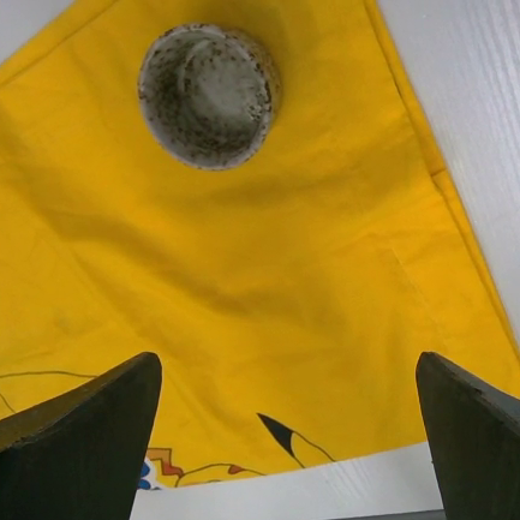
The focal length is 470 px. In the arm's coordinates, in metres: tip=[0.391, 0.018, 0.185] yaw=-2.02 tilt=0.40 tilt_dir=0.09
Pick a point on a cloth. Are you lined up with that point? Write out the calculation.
Cloth: at (290, 281)
Spot straight below the gripper: (348, 193)
Offset right in the picture ≈ -0.036 m
Offset up in the picture ≈ -0.067 m
Picture right, in the arm's axes = (cos(yaw), sin(yaw)) = (cos(-2.02), sin(-2.02)) = (-0.434, -0.901)
Picture up, in the arm's axes = (-sin(yaw), cos(yaw)) = (0.901, -0.434)
Move = offset right * picture right + offset up * picture up = -0.036 * (-0.434, -0.901) + (-0.067) * (0.901, -0.434) = (-0.045, 0.062) m
New position = tip + move = (0.391, 0.018) + (-0.045, 0.062) = (0.346, 0.080) m
Length of the move = sqrt((-0.045)^2 + 0.062^2) = 0.077 m
Lined up (within 0.02 m)? 0.077 >= 0.02, so no
